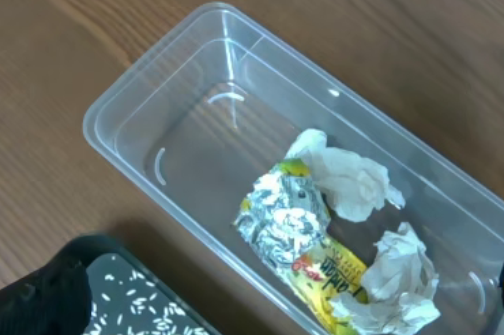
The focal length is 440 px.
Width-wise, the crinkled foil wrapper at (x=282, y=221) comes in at 3 in.
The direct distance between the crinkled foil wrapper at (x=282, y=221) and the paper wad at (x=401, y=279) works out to 4 in.
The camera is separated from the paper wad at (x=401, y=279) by 13 in.
